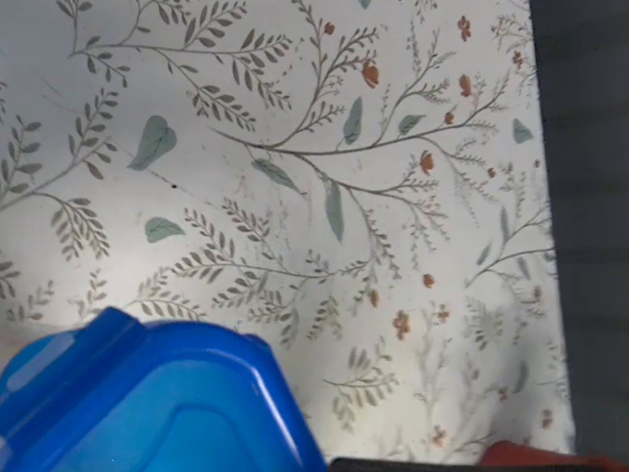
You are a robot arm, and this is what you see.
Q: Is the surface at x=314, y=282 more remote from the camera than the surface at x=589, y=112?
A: no
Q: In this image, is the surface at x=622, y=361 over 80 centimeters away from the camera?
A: no
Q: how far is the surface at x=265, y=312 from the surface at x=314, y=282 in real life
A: ~4.1 centimeters
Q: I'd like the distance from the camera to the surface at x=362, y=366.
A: ~39.8 centimeters
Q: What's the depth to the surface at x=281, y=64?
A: ~35.8 centimeters
